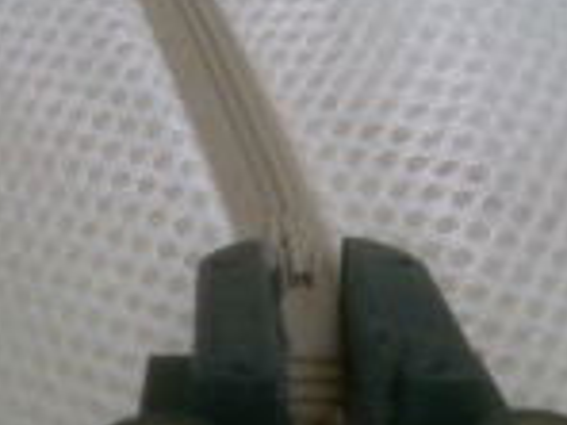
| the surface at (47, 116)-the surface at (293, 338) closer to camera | surface at (293, 338) |
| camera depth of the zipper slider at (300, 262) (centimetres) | 10.6 |
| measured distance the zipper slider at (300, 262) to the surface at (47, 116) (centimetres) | 4.5 |
